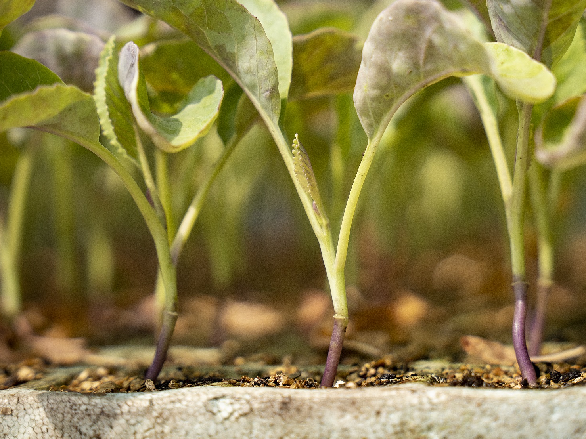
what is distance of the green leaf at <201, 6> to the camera 10.7 centimeters
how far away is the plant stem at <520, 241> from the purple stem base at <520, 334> 1.5 centimeters
